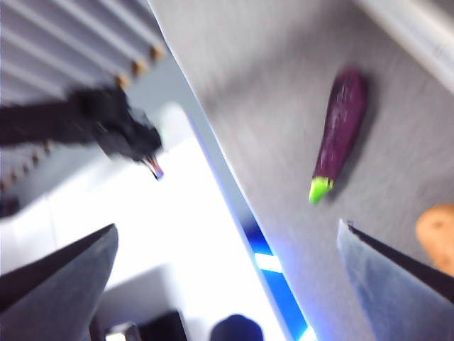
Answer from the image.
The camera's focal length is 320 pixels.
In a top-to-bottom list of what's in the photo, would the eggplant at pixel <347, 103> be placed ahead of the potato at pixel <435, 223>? Yes
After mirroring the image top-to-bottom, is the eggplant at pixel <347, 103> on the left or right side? Right
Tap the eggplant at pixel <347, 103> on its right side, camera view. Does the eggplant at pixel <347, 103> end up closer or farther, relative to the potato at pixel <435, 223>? Farther
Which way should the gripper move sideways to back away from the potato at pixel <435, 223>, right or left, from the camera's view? Left
